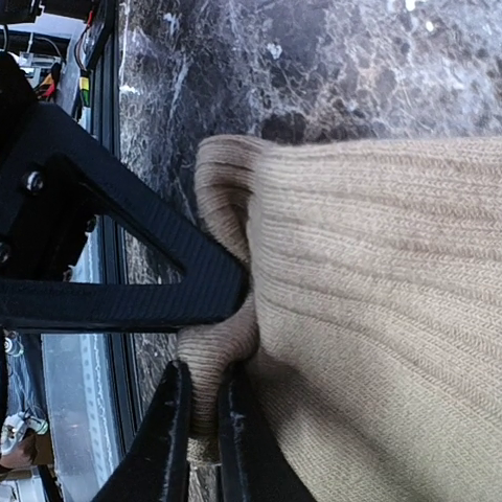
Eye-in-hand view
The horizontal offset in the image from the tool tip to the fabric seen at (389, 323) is 3.2 centimetres to the right.
